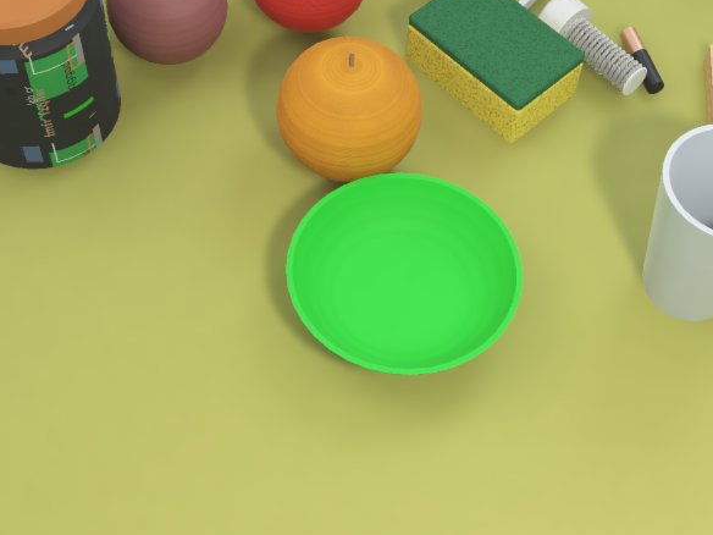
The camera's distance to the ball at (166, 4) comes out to 700 mm.
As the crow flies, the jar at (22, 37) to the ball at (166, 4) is 100 mm.
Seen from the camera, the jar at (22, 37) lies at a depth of 624 mm.
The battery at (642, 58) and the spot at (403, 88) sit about 168 mm from each other.
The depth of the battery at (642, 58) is 755 mm.
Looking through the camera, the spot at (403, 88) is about 670 mm away.
